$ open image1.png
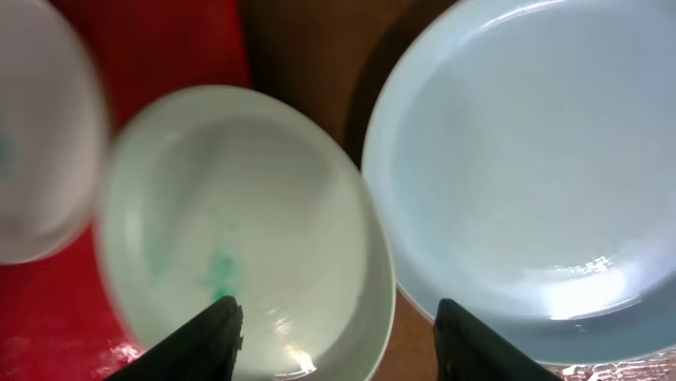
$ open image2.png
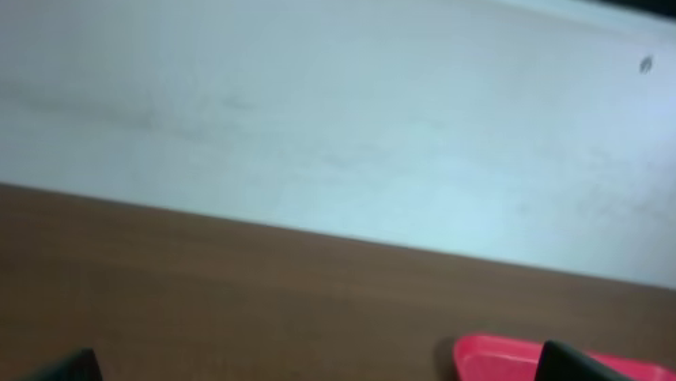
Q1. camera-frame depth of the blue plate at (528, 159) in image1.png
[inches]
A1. 6.8 inches.

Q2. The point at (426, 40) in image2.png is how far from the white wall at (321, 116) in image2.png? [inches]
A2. 6.5 inches.

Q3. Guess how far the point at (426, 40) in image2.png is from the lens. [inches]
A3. 22.5 inches.

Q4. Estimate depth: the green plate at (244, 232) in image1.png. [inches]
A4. 8.2 inches.

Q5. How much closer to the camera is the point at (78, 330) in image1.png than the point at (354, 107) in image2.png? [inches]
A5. 13.5 inches.

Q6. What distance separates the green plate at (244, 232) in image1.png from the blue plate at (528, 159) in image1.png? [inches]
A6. 6.4 inches.

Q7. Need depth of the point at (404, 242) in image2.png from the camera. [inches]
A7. 27.4 inches.

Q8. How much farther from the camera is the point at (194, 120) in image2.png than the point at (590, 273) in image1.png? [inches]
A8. 16.1 inches.

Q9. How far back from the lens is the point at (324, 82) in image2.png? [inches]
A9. 22.8 inches.

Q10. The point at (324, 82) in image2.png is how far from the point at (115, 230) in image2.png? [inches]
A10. 13.0 inches.

